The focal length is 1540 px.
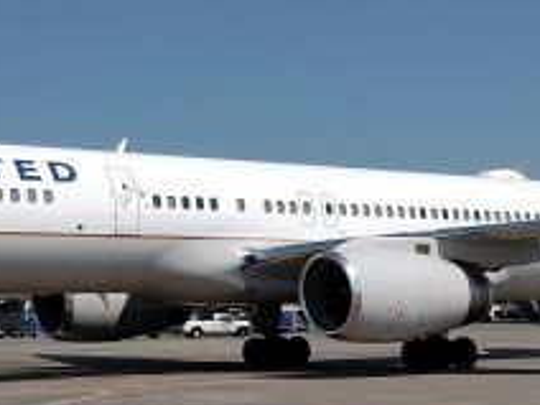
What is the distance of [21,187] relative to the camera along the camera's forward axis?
21.5 m

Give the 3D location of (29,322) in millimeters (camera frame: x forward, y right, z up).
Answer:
(65653, -10157, -5063)

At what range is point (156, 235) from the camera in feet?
75.2

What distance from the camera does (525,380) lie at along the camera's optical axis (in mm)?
20854

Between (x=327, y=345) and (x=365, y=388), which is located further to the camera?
(x=327, y=345)

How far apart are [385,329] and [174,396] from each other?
13.3 ft

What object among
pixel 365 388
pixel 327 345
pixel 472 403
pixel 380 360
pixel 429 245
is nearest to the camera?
pixel 472 403

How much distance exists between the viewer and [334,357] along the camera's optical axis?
3088 centimetres

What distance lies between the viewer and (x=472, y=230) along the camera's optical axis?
74.7 ft

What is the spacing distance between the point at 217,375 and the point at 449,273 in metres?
3.93

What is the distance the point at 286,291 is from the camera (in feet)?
80.2

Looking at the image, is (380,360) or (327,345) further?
(327,345)

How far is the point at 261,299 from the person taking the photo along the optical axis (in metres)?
24.5

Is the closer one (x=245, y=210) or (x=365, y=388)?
(x=365, y=388)

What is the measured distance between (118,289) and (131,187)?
67.9 inches

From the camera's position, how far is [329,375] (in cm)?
2306

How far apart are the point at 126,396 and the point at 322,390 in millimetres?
2413

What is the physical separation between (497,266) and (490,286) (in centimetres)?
84

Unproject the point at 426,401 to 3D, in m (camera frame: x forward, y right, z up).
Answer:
(16.89, 1.73, -2.19)

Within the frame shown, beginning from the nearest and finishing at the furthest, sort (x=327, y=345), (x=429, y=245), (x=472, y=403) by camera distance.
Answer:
(x=472, y=403), (x=429, y=245), (x=327, y=345)

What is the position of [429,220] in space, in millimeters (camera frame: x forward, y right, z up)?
(27439, 2851, -319)

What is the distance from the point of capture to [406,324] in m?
21.6

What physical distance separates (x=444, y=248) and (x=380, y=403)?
7.23 metres
